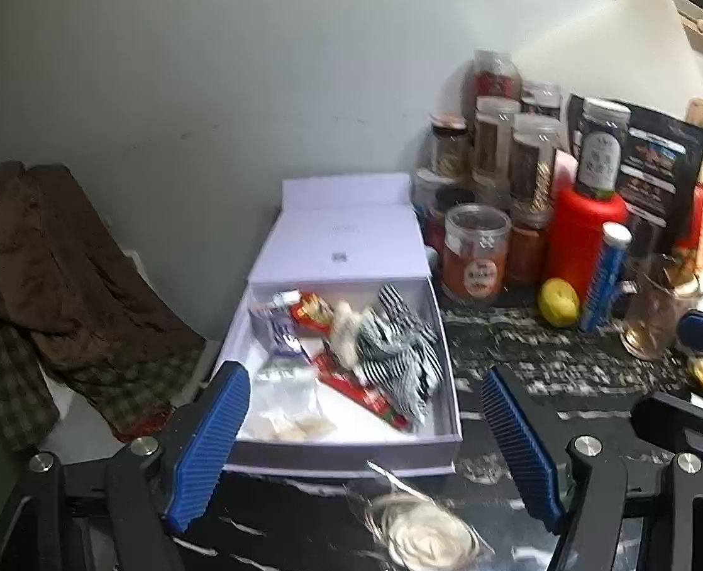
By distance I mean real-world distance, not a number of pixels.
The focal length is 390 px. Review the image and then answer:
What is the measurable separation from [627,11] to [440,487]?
28.08 inches

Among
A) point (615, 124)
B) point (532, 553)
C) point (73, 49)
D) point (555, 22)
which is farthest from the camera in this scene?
point (73, 49)

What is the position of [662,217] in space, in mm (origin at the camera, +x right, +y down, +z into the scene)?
(410, -83, 381)

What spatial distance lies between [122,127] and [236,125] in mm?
279

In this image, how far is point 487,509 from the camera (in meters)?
0.28

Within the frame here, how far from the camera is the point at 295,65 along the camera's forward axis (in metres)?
0.56

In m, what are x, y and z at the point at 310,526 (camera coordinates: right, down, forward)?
(-0.036, 0.204, 0.279)

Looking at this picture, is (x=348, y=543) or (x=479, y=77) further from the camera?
(x=479, y=77)

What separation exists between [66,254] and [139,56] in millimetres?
431

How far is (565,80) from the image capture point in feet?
1.56

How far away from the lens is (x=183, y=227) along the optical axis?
79.2 cm

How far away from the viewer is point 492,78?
0.48 metres

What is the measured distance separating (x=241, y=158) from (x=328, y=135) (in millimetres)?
175

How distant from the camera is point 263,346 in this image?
457mm

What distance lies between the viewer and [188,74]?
58.8 centimetres

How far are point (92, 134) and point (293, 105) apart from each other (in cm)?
49.9

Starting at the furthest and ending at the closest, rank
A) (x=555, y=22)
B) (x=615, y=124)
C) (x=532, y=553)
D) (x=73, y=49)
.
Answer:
(x=73, y=49) → (x=555, y=22) → (x=615, y=124) → (x=532, y=553)

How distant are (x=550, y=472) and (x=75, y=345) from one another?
824 mm

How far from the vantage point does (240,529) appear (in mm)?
276

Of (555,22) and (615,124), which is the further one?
(555,22)

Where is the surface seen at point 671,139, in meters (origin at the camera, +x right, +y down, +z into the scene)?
(0.411, -0.180, 0.341)

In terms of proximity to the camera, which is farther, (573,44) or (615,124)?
(573,44)

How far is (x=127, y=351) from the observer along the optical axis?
2.461ft
